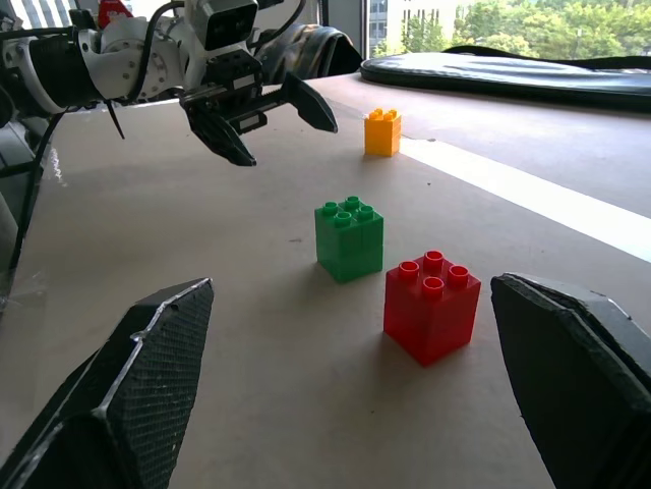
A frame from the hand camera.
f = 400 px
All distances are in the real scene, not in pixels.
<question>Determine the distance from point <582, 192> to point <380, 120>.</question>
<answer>roughly 0.194 m</answer>
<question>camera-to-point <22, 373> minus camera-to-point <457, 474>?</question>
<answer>roughly 0.056 m</answer>
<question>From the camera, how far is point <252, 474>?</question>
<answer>roughly 0.146 m</answer>
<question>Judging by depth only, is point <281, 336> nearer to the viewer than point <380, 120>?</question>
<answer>yes</answer>
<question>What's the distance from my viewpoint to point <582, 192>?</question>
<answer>roughly 0.323 m</answer>
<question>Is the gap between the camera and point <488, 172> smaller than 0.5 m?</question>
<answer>yes</answer>
